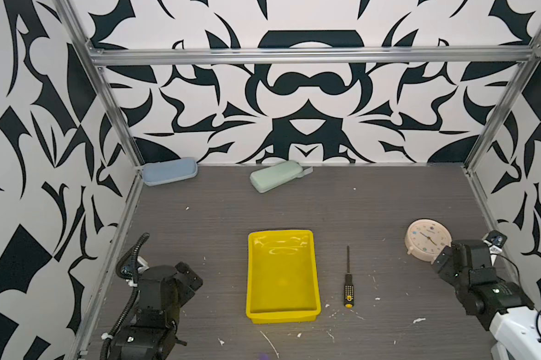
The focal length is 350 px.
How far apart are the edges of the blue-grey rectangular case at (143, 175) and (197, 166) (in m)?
0.181
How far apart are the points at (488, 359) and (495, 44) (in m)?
0.819
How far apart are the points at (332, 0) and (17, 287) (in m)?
0.959
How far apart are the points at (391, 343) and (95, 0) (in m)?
1.110
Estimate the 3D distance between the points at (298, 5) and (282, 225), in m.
0.609
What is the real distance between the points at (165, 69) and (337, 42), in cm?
49.3
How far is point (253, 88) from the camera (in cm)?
106.2
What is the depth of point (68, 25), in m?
0.868
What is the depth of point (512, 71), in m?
1.008
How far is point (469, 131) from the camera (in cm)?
117.1
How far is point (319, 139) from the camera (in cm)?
119.4
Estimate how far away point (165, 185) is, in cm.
117.6
